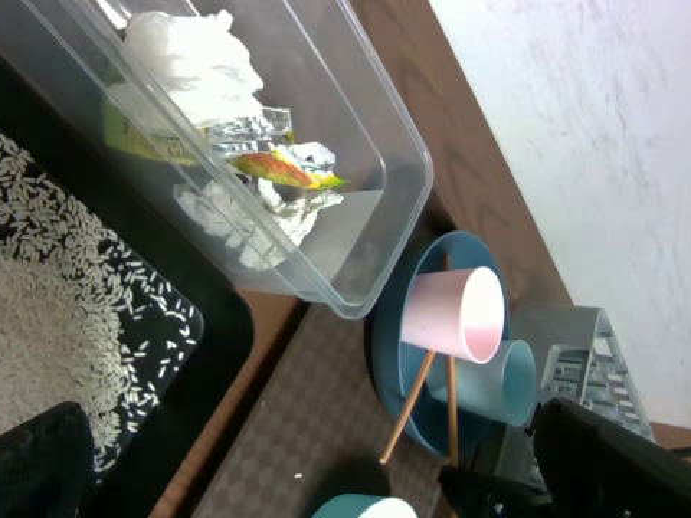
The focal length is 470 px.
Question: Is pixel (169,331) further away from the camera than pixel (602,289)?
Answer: No

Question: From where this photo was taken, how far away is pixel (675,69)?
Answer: Approx. 47.4 cm

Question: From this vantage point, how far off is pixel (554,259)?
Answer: Approx. 76.2 cm

